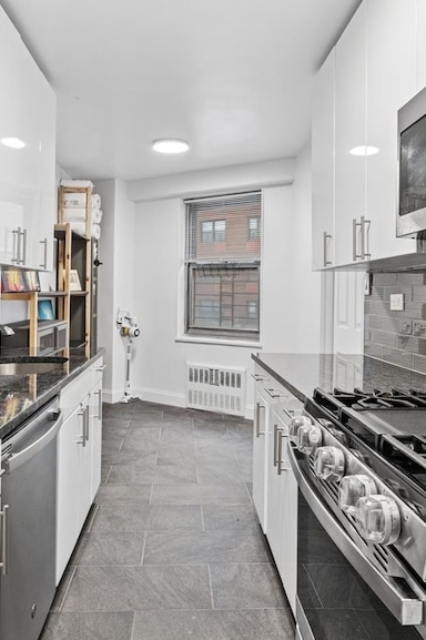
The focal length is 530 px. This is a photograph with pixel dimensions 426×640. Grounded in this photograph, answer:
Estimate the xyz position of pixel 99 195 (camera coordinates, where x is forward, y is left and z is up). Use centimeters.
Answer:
(550, 120, 131)

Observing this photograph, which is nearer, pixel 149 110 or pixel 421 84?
pixel 421 84

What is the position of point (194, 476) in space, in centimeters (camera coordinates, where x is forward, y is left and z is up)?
(374, 13, -108)

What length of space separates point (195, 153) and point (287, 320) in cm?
182

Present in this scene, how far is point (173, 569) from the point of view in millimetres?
2491

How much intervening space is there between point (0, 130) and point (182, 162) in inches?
124

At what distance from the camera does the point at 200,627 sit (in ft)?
6.79

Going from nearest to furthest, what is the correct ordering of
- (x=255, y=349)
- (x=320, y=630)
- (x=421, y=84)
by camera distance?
(x=320, y=630) < (x=421, y=84) < (x=255, y=349)

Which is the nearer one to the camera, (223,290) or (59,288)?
(59,288)

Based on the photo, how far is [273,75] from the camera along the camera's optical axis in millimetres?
3104

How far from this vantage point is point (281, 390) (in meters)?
2.25

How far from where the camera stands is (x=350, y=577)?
1118 mm

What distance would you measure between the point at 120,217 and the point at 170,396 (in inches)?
82.5

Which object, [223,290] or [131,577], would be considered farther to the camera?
[223,290]

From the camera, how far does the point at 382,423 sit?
1.21 m

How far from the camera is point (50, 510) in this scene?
1946mm

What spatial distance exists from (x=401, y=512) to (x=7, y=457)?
1061 mm

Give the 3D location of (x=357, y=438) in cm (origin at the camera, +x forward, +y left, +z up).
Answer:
(115, -31, -25)

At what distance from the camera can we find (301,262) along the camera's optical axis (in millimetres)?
4977

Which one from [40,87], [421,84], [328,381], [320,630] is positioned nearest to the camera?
[320,630]

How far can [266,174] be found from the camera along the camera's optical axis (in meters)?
5.13

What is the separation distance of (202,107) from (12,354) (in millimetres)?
2091

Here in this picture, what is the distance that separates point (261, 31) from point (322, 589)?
241 cm
